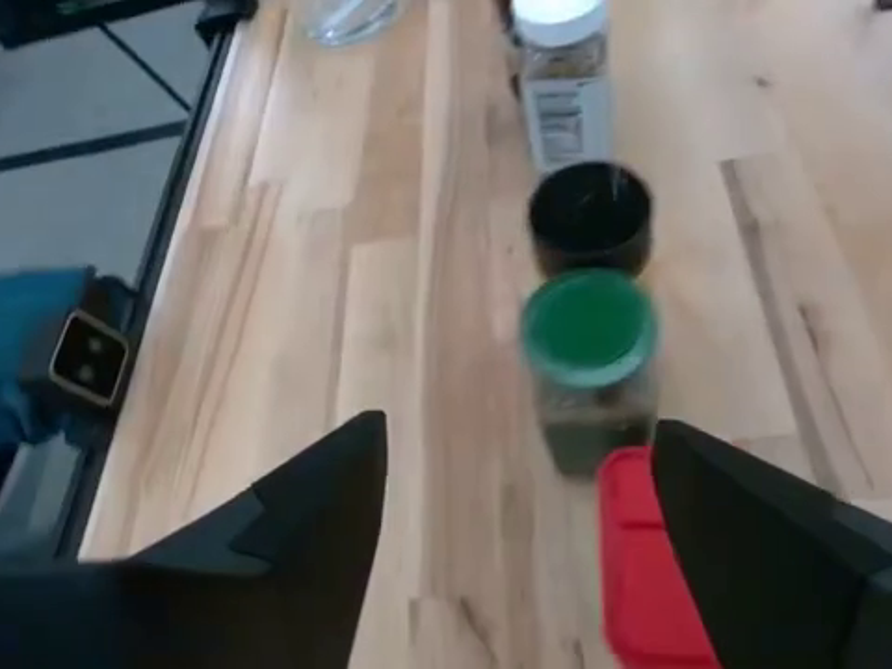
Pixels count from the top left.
Q1. If the hand keeps moving straight where it points, how far until the fingertips are level with the green-lidded jar (m)? Number only.
A1. 0.086

Q2. gripper has to go left to reach the green-lidded jar? (Y/N)
A2. N.

